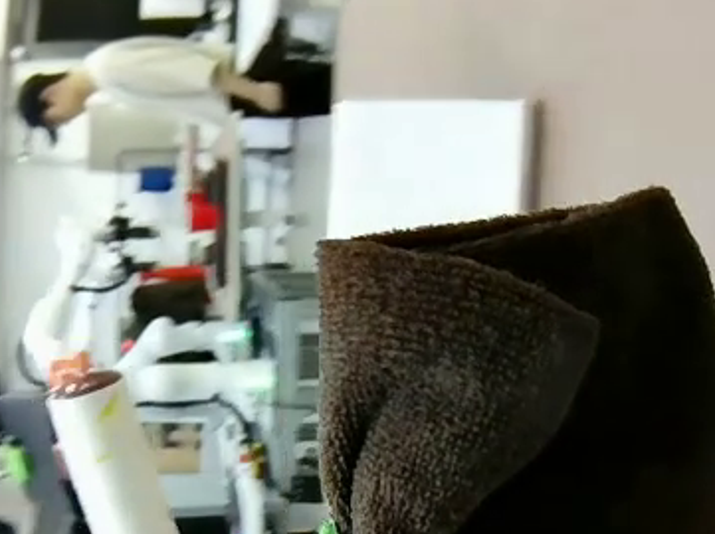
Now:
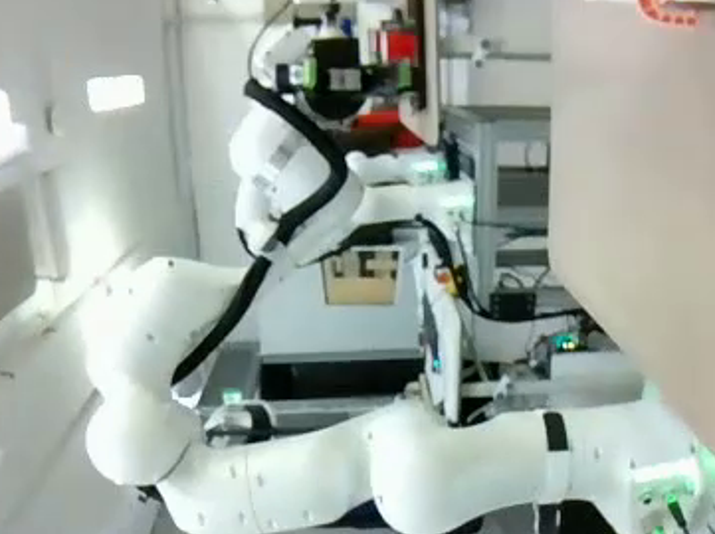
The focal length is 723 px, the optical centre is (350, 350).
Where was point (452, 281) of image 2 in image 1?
[254, 461]
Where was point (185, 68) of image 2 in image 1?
[4, 212]
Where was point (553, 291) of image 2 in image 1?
hidden
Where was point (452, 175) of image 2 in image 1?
[255, 349]
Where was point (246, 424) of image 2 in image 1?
out of view
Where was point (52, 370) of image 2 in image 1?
out of view
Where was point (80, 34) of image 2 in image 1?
out of view
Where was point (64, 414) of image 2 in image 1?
out of view
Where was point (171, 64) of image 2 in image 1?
out of view
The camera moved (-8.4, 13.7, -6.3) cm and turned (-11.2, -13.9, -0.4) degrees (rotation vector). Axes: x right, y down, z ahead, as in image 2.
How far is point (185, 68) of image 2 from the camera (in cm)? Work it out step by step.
In image 1: (4, 212)
Lens distortion: too large to triangulate
Depth by eye: about 548.9 cm
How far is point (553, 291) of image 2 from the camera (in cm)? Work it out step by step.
In image 1: hidden, so can't triangulate
Depth by eye: about 233.9 cm
